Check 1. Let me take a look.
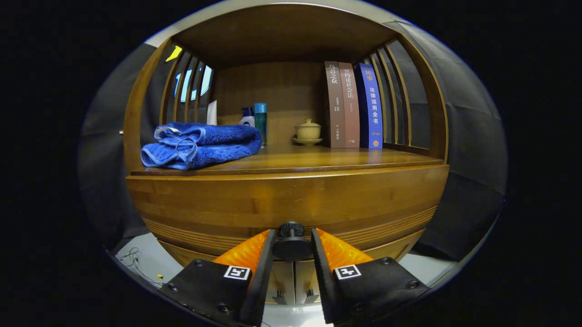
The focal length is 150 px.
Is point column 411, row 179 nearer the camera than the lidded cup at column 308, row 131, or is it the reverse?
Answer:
Point column 411, row 179 sits closer.
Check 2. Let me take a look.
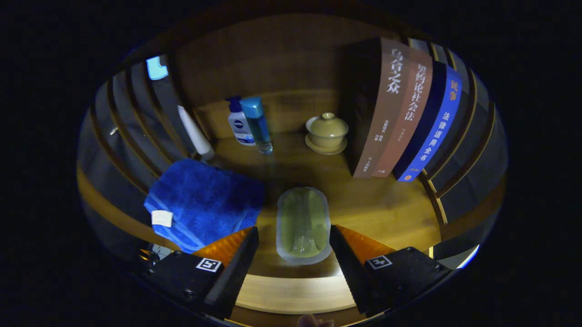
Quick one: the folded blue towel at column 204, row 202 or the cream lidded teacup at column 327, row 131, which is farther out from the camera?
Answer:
It's the cream lidded teacup.
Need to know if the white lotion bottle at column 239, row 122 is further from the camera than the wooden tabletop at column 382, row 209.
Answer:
Yes.
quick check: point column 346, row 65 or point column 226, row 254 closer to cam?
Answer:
Point column 226, row 254, I think.
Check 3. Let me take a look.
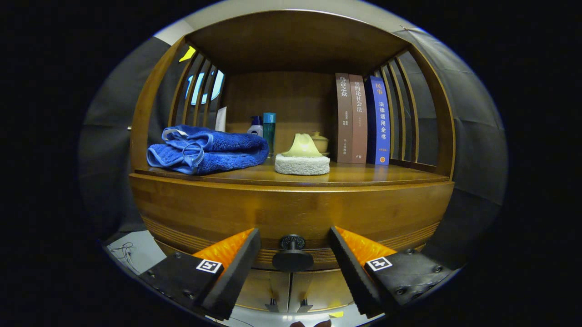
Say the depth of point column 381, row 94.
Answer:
The camera is 0.283 metres from point column 381, row 94.
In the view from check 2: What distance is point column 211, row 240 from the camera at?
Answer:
Point column 211, row 240 sits about 0.144 metres away.
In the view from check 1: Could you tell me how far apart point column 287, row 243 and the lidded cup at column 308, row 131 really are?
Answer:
I'd say 0.341 metres.
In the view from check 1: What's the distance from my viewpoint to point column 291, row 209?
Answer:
Maybe 0.141 metres.
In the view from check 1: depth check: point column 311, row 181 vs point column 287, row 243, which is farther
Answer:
Point column 311, row 181 is deeper.
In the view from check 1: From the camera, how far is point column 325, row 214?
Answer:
Depth: 0.145 metres.
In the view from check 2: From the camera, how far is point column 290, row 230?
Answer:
It's about 0.170 metres away.
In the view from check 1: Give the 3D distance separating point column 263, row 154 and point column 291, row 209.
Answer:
The distance is about 0.149 metres.
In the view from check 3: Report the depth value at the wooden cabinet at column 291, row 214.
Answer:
Approximately 0.133 metres.
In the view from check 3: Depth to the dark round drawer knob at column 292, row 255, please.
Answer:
Estimated at 0.102 metres.
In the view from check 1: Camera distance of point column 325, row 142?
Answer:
Around 0.399 metres.
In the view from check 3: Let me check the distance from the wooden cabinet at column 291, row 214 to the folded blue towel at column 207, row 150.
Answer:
The distance is about 0.138 metres.
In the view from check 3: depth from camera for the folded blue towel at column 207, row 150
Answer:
0.167 metres from the camera.
